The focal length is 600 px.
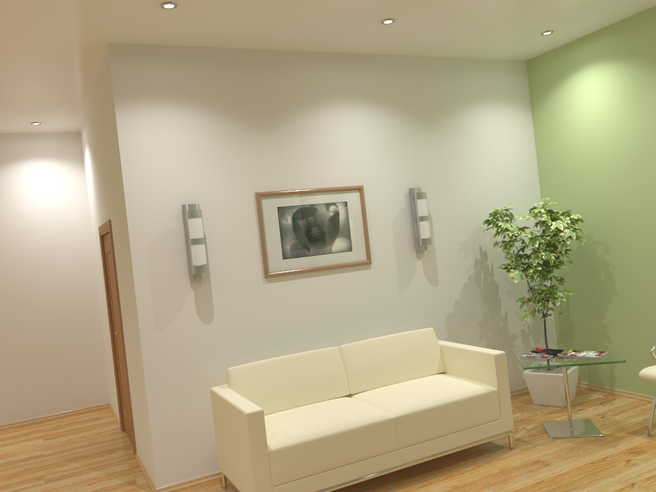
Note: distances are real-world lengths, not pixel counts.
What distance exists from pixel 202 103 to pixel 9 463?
149 inches

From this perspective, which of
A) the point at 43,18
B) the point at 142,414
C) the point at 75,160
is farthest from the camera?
the point at 75,160

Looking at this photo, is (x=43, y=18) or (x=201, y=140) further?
(x=201, y=140)

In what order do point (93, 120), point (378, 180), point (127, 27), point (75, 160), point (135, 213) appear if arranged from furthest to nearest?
point (75, 160) → point (93, 120) → point (378, 180) → point (135, 213) → point (127, 27)

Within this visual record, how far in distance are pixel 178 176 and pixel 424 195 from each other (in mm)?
2173

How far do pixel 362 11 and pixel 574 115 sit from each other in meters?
2.56

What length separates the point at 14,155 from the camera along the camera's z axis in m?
6.99

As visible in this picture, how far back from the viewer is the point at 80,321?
723 centimetres

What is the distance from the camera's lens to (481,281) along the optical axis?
5.84 metres

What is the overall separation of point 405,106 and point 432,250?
1.36m

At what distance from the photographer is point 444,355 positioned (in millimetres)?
5115

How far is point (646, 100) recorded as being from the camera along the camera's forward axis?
5.05 metres

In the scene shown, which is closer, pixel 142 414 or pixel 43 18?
pixel 43 18

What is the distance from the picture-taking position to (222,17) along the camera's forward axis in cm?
417

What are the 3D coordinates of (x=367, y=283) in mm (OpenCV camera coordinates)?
(346, 328, 5291)

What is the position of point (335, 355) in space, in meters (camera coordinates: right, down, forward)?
(0.06, 0.86, 4.76)

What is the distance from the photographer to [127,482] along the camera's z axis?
15.7 feet

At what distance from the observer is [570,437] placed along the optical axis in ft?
15.3

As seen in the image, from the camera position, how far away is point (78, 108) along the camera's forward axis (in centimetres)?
618

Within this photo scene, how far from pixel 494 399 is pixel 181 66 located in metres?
3.49

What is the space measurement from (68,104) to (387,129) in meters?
3.18

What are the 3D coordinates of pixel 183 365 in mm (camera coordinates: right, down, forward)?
(-1094, 904, 4574)

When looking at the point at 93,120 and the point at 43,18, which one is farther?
the point at 93,120
